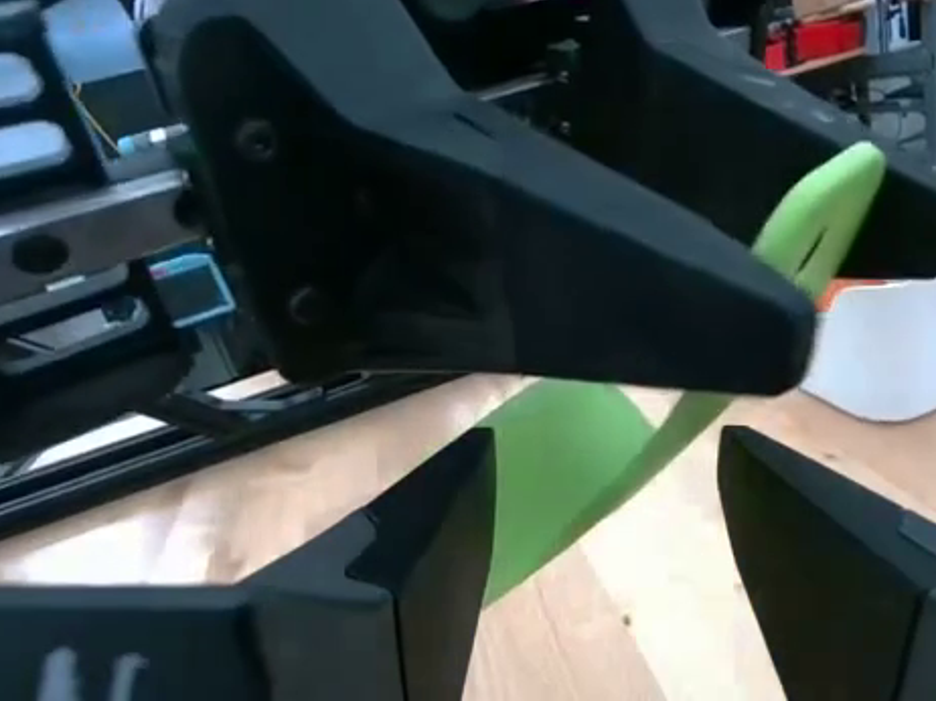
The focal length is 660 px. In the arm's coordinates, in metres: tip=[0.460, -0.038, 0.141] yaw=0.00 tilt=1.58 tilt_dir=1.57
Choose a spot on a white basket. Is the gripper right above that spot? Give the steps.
White basket: at (924, 339)
Spot straight below the gripper: below the picture
Gap right in the picture: about 0.151 m
Gap up in the picture: about 0.197 m
Picture right, in the arm's axes = (cos(yaw), sin(yaw)) = (cos(0.00), sin(0.00)) = (1.000, 0.000)
Picture up, in the arm's axes = (-sin(yaw), cos(yaw)) = (0.000, 1.000)
Move = gap right * picture right + gap up * picture up = 0.151 * (1.000, 0.000) + 0.197 * (0.000, 1.000) = (0.151, 0.197) m
Target = tip + move = (0.460, -0.038) + (0.151, 0.197) = (0.611, 0.159) m
Length of the move = sqrt(0.151^2 + 0.197^2) = 0.248 m
Lined up (within 0.02 m)? 0.248 >= 0.02, so no
